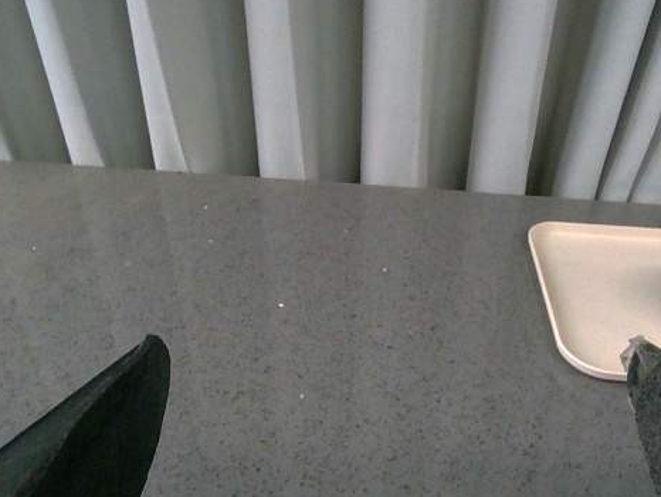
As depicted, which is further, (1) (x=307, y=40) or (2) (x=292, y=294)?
(1) (x=307, y=40)

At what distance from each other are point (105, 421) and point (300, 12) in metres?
0.587

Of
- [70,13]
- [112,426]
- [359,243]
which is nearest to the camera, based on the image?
[112,426]

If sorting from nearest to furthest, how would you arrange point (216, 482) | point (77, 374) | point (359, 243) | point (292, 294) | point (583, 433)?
point (216, 482), point (583, 433), point (77, 374), point (292, 294), point (359, 243)

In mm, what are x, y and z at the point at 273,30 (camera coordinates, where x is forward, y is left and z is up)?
(608, 62, 235)

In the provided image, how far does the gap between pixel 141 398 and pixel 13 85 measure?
0.794 meters

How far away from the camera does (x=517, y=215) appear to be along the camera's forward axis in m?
0.647

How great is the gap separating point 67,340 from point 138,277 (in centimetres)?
9.5

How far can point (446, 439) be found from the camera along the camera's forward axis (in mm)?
379

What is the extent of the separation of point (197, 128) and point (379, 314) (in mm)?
366

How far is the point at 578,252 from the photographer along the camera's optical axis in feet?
1.894

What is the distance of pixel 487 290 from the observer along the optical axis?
20.51 inches

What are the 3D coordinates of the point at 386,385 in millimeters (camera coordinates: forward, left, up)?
(421, -42, -101)

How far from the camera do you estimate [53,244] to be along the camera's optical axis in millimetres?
596

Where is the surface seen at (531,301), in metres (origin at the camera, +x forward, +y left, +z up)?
(0.506, -0.181, -0.048)

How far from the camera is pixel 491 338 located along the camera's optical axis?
1.524ft

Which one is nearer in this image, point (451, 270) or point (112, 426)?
point (112, 426)

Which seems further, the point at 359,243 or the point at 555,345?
the point at 359,243

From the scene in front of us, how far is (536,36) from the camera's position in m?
0.576

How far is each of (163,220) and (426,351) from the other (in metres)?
0.343

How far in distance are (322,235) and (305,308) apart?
130 mm

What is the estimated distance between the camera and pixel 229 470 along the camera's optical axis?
0.360m

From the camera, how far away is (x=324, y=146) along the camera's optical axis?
2.348ft
